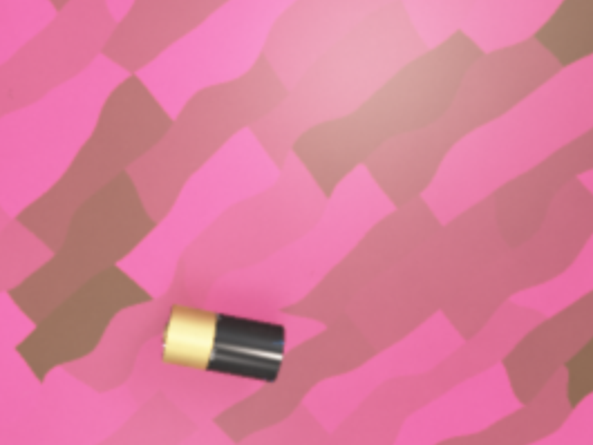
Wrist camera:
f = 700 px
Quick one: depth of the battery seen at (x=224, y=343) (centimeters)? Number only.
29.2
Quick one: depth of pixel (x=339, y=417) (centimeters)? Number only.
33.3
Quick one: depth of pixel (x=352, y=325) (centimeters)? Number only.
32.4
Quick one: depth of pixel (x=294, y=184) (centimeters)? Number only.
30.7
